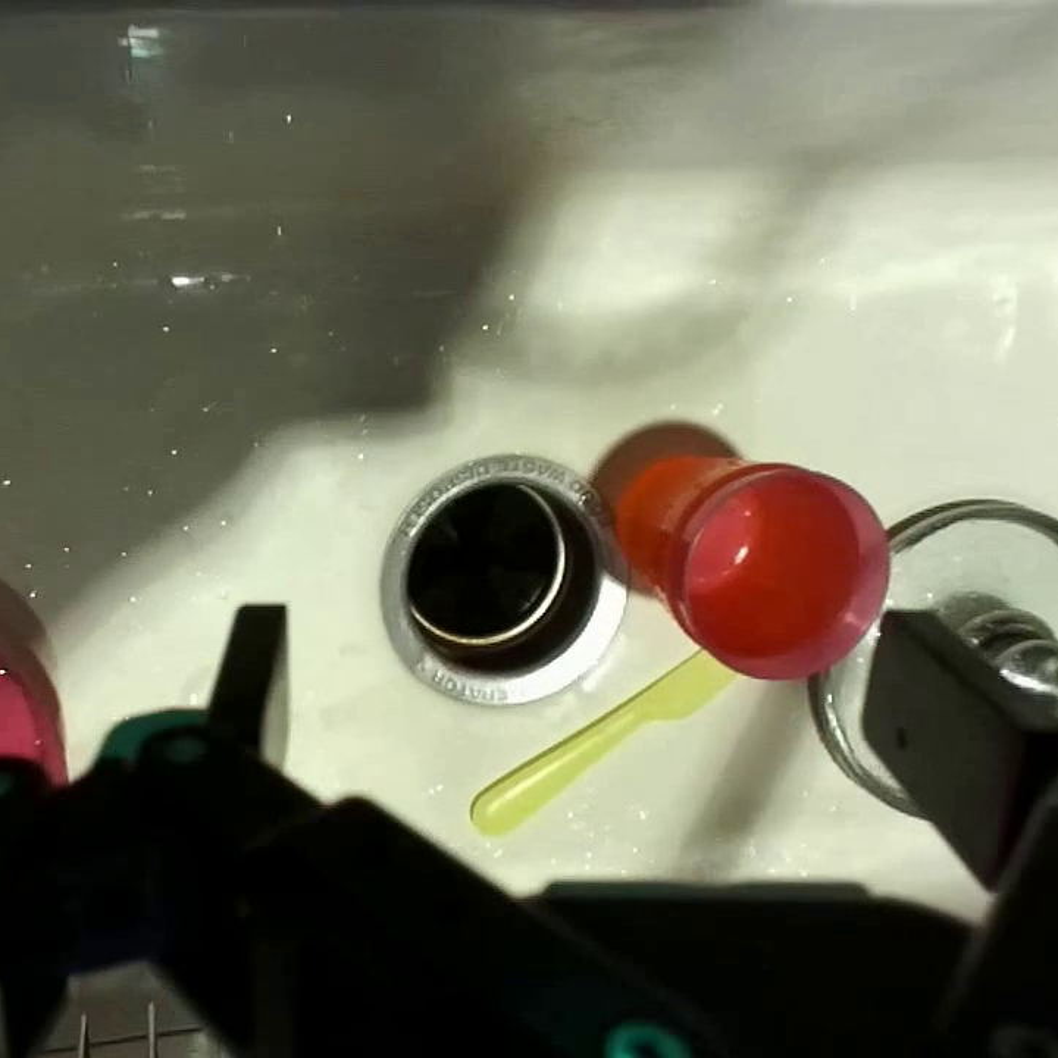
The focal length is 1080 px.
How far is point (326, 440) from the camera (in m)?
0.445
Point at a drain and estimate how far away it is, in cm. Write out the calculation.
Pixel: (503, 567)
Endpoints: (463, 467), (537, 697)
Size in the image = sqrt((537 - 463)^2 + (697 - 467)^2) = 242 px
Physical size: about 11.2 cm
Distance = focal length * physical size / size in the image = 1080 * 11.2 / 242 = 50.0 cm
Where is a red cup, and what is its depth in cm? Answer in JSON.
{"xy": [751, 538], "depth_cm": 41.9}
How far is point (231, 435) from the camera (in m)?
0.437
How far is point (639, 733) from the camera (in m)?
0.497
